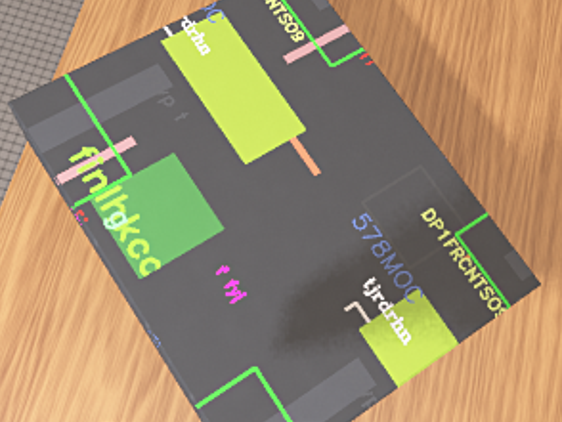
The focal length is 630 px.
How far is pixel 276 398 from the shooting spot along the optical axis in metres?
0.173

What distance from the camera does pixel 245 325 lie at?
178 mm

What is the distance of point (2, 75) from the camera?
3.051 ft

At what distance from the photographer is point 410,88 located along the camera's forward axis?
246mm

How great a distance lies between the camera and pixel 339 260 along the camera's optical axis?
18.9 cm

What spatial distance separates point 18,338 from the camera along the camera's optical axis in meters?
0.192

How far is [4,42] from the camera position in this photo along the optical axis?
0.948 meters

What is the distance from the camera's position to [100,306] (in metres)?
0.200

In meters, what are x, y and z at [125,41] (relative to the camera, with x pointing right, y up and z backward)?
(-0.057, 0.062, -0.233)
